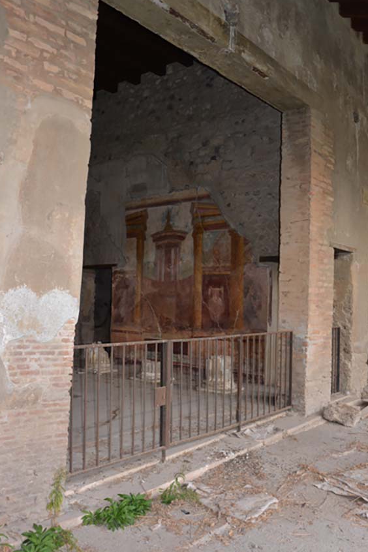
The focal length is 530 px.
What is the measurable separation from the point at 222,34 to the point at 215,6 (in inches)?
11.0

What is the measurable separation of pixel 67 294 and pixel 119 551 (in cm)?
180

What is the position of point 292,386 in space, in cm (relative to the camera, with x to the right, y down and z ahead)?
(151, 153, 728)

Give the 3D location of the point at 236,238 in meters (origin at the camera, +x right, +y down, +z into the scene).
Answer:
(1.00, -0.72, 10.00)

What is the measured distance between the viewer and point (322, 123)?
763 centimetres

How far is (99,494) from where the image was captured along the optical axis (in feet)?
13.9

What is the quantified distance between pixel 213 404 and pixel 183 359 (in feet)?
10.4

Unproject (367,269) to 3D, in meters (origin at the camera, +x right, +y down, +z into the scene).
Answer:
(3.17, -0.12, 9.02)

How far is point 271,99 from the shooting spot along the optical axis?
7174mm

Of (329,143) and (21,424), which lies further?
(329,143)

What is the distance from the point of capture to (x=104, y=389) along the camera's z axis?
855 centimetres

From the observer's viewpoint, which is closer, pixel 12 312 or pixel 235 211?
pixel 12 312

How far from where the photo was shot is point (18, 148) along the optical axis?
3.66 metres

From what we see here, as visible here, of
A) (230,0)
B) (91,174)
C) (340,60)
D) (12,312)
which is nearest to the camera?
(12,312)

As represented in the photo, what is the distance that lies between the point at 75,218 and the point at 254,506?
106 inches

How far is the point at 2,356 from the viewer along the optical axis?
3.59 meters

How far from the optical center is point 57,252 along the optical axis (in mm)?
3914

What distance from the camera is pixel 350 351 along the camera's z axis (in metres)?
8.55

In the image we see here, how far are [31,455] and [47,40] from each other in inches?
117

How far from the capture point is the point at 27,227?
372 centimetres

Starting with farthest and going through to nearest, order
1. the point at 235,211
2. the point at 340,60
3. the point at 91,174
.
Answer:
the point at 91,174, the point at 235,211, the point at 340,60

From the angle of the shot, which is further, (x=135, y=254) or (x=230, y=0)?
(x=135, y=254)

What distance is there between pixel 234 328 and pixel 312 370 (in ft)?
9.06
